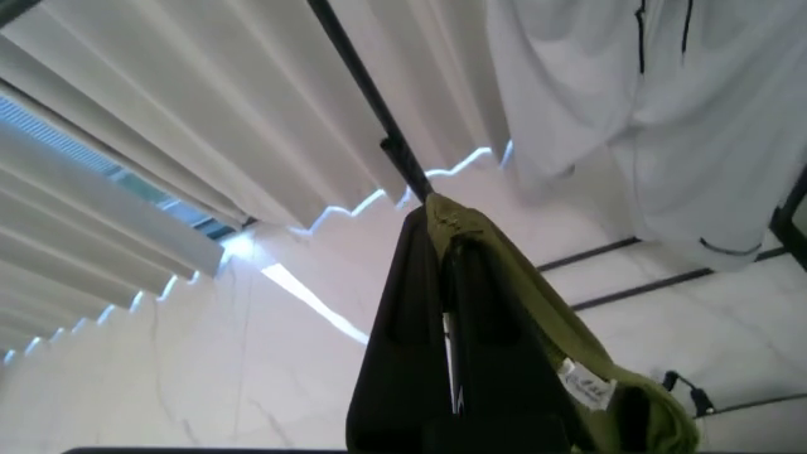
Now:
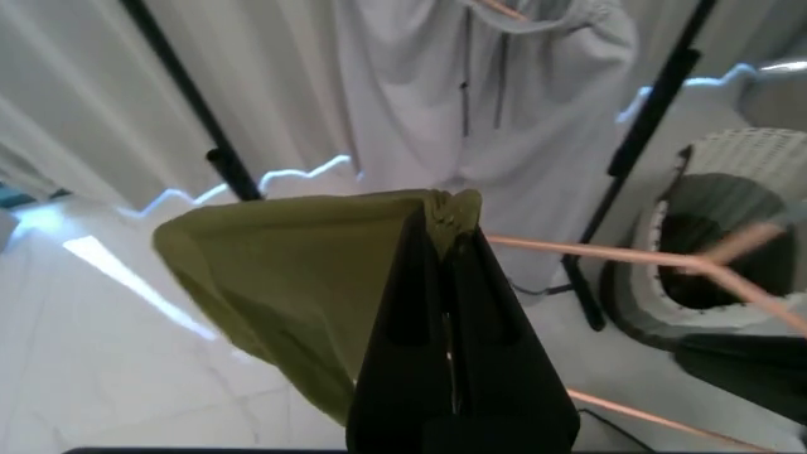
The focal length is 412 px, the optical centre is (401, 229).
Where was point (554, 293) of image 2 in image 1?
[764, 257]
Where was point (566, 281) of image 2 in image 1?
[778, 244]
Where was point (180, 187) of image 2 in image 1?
[338, 202]
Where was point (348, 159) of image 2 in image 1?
[489, 150]
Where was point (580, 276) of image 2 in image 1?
[800, 237]
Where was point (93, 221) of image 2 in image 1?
[274, 242]
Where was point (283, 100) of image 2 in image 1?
[421, 103]
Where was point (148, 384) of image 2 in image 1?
[335, 377]
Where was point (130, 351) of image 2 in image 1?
[317, 349]
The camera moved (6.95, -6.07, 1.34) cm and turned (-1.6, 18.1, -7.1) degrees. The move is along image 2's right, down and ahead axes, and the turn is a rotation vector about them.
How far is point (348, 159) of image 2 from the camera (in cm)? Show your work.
In image 1: (489, 150)
Lens distortion: small
Corrected for the turn = (489, 150) rotated by (1.6, -18.1, 7.1) degrees = (367, 143)
Parallax in x = 367 - 348 = 19 px
Pixels from centre = 367 - 401 = -34 px
Depth = (focal length · move right - pixels from centre · move ahead) / parallax = (412 · 6.95 - (-34) · 1.34) / 19 = (2863.4 - (-45.56)) / 19 = 2908.96 / 19 = 153.1 cm
